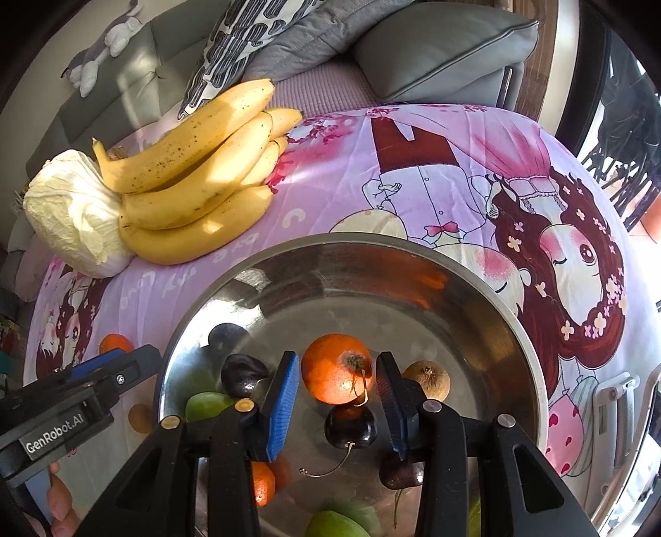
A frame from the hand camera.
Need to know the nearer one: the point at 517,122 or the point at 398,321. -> point at 398,321
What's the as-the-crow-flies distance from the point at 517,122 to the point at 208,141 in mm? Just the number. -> 379
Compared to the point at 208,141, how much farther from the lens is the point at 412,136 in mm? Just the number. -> 72
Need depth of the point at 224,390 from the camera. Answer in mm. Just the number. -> 152
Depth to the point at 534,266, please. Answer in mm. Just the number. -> 143
